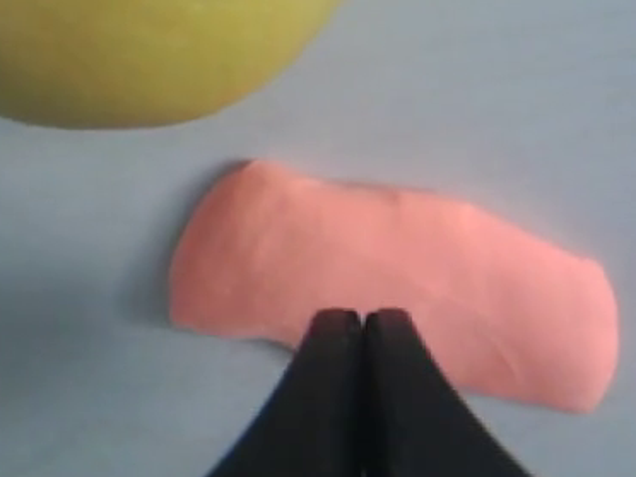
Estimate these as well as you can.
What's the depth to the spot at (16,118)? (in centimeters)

11.2

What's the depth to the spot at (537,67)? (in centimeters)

14.0

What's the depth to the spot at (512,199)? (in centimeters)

15.0

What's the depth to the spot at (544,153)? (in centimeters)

14.6

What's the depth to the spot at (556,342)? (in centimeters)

15.1

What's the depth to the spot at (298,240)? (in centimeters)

14.7

